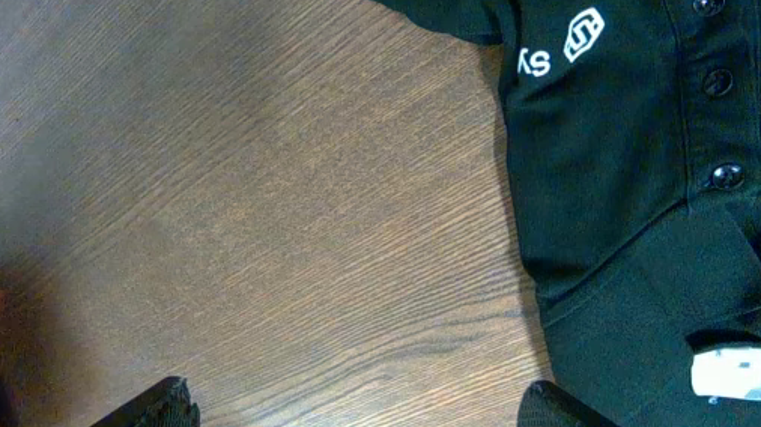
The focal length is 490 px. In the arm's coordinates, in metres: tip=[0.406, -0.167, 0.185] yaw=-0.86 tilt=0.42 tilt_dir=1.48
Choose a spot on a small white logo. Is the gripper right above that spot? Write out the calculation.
Small white logo: pixel (585, 30)
Where the gripper would land: (457, 244)
Gap right in the picture ≈ 0.057 m
Gap up in the picture ≈ 0.108 m
Picture right, in the arm's axes = (cos(yaw), sin(yaw)) = (cos(-0.86), sin(-0.86)) = (0.652, -0.758)
Picture up, in the arm's axes = (-sin(yaw), cos(yaw)) = (0.758, 0.652)
Move = gap right × picture right + gap up × picture up = 0.057 × (0.652, -0.758) + 0.108 × (0.758, 0.652) = (0.119, 0.027) m
New position = tip + move = (0.406, -0.167) + (0.119, 0.027) = (0.525, -0.140) m
Length of the move = √(0.119² + 0.027²) = 0.122 m
Lined up (within 0.02 m)? 0.122 ≥ 0.02, so no
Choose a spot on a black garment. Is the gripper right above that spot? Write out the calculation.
Black garment: pixel (671, 74)
Where the gripper would land: (457, 244)
Gap right in the picture ≈ 0.096 m
Gap up in the picture ≈ 0.089 m
Picture right, in the arm's axes = (cos(yaw), sin(yaw)) = (cos(-0.86), sin(-0.86)) = (0.652, -0.758)
Picture up, in the arm's axes = (-sin(yaw), cos(yaw)) = (0.758, 0.652)
Move = gap right × picture right + gap up × picture up = 0.096 × (0.652, -0.758) + 0.089 × (0.758, 0.652) = (0.130, -0.015) m
New position = tip + move = (0.406, -0.167) + (0.130, -0.015) = (0.536, -0.182) m
Length of the move = √(0.130² + (-0.015)²) = 0.131 m
Lined up (within 0.02 m)? 0.131 ≥ 0.02, so no
